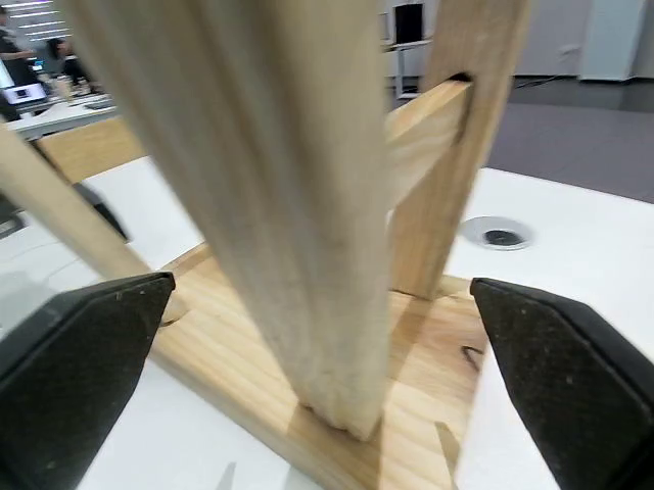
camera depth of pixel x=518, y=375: 3.0 inches
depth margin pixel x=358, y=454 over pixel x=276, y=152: 3.2 inches
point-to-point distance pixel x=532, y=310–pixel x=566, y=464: 1.2 inches
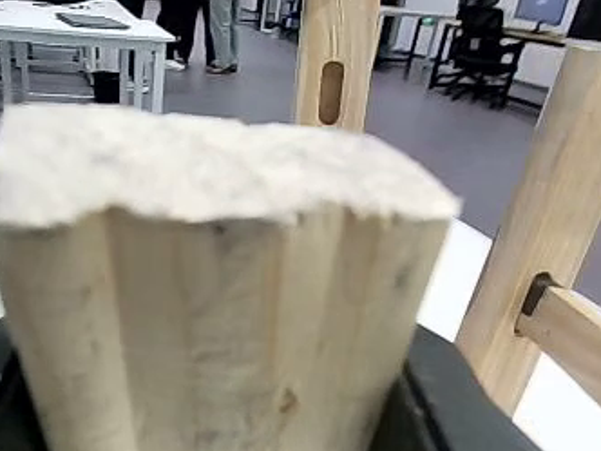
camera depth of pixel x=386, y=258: 2.5 inches
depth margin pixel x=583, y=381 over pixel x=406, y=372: 5.7 inches
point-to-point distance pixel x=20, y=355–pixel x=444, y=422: 1.9 inches
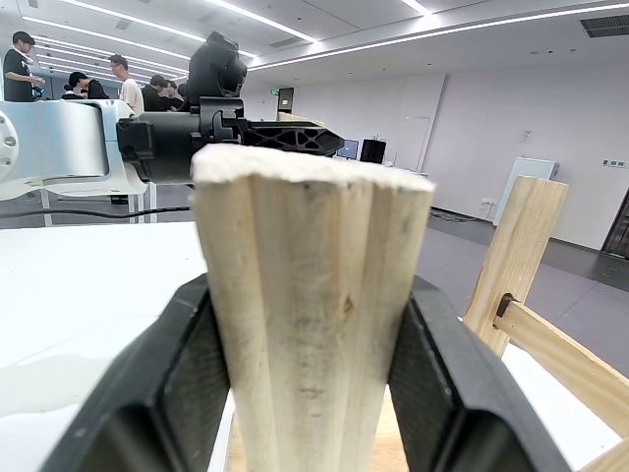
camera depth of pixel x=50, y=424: 8.5 inches
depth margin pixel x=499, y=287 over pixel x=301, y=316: 8.7 inches
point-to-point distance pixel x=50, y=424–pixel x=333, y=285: 10.8 inches
